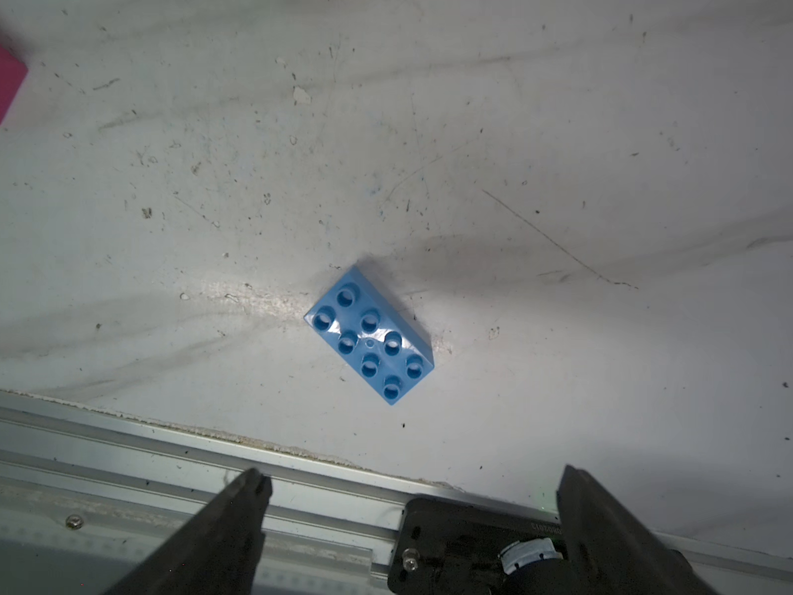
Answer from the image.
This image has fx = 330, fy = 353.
[INFO] planar fingertip move to the blue brick: Left 32 mm and up 7 mm.
[INFO] range to the blue brick: 161 mm.
